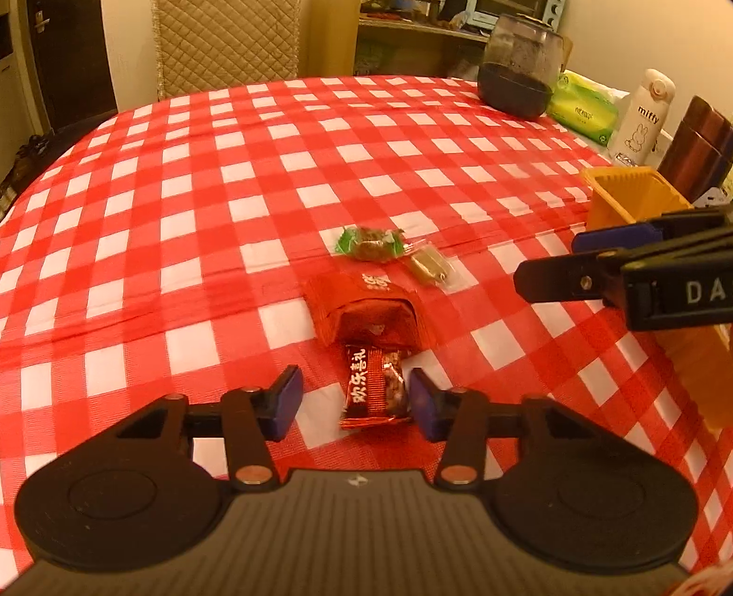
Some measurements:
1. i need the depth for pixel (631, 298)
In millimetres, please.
92 mm.
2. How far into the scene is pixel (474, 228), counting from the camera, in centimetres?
25.8 cm.
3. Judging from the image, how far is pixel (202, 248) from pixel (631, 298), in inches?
9.2 in.
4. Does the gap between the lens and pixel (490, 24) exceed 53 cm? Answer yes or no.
Yes.
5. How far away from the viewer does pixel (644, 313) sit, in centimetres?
8.9 cm.
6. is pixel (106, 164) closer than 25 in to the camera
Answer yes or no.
Yes.
